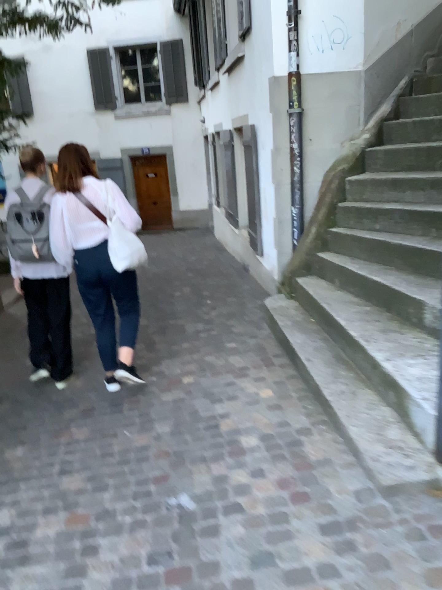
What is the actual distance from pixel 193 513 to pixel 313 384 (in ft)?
3.84

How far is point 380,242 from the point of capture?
12.4 ft

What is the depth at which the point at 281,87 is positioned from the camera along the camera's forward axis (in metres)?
4.49

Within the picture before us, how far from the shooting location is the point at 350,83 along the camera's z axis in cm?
446

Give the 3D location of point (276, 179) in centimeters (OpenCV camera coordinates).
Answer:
(54, -104, 473)

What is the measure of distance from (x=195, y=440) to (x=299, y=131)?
9.96 feet

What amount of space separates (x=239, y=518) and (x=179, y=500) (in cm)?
31

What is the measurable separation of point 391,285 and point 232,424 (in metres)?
1.44

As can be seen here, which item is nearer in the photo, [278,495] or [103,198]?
[278,495]

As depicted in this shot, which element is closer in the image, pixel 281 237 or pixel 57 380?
pixel 57 380

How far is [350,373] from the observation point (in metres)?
2.97

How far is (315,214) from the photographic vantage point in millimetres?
4316

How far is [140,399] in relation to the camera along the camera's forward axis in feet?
11.0

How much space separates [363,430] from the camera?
2.39 meters

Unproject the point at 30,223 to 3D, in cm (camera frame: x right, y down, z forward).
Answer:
(-128, -44, 334)

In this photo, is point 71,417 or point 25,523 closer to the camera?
point 25,523

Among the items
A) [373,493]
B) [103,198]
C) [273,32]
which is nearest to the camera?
[373,493]

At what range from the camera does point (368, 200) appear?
4156 millimetres

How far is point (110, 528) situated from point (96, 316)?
5.02 feet

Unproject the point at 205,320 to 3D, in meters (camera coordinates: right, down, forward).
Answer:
(-0.15, 0.32, 4.93)

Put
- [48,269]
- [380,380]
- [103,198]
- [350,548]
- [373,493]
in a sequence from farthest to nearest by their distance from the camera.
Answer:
[48,269] → [103,198] → [380,380] → [373,493] → [350,548]

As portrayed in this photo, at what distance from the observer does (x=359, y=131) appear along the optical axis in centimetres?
455

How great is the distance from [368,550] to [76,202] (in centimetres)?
246
